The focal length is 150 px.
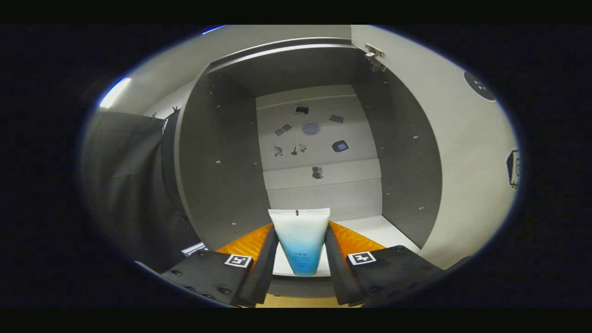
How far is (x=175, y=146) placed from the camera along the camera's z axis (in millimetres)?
180

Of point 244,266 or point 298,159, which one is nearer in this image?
point 244,266

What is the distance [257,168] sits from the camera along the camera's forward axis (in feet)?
1.643

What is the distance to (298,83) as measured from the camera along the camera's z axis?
1.571ft

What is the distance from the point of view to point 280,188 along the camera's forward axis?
0.541 metres

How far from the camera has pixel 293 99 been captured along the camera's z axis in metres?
0.533

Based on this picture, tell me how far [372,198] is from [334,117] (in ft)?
1.204

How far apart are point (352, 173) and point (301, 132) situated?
0.246 meters

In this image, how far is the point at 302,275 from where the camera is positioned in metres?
0.158

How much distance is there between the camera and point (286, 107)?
0.538 m

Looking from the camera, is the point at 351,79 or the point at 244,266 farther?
the point at 351,79

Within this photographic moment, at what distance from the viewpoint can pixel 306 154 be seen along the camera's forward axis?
1.746 feet

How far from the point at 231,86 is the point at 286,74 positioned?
0.610 feet

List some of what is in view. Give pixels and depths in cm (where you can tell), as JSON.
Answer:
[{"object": "ceiling light strip", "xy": [115, 92]}, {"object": "white-and-blue squeeze tube", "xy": [300, 240], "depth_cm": 13.4}, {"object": "open cabinet", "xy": [222, 157]}, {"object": "hinge", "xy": [372, 58]}, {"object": "cabinet door", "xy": [463, 153]}, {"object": "round dark marker", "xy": [479, 86]}]

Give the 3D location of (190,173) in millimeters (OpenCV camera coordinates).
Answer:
(-180, 1, 204)

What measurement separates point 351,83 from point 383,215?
609 millimetres

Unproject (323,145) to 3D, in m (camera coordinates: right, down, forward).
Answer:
(0.085, -0.110, 0.524)

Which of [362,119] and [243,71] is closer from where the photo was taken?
[243,71]
